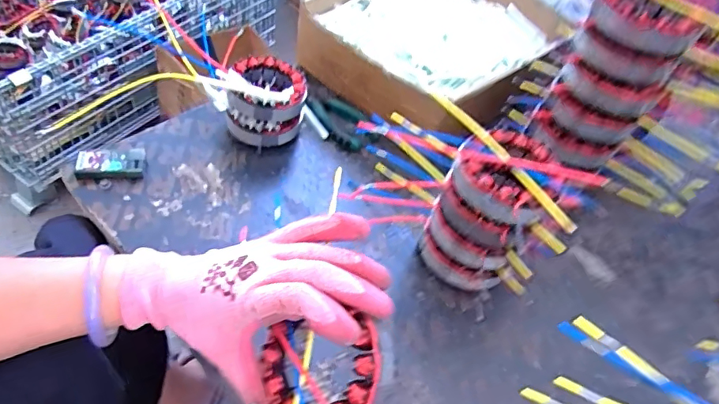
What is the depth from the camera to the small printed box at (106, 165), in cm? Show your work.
Edge pixels: (74, 165), (146, 164)
Physical span across the view ≈ 7.5 cm
Span in pixels = √((146 − 74)² + (165 − 164)²) = 72 px
Focal length ≈ 510 px
Distance = focal length × physical span ÷ span in pixels = 510 × 7.5 ÷ 72 = 53.1 cm
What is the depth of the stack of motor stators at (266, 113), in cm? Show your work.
Edge pixels: (268, 55), (268, 149)
Physical span across the view ≈ 10.6 cm
Span in pixels = 149 − 55 = 94 px
Distance = focal length × physical span ÷ span in pixels = 510 × 10.6 ÷ 94 = 57.5 cm
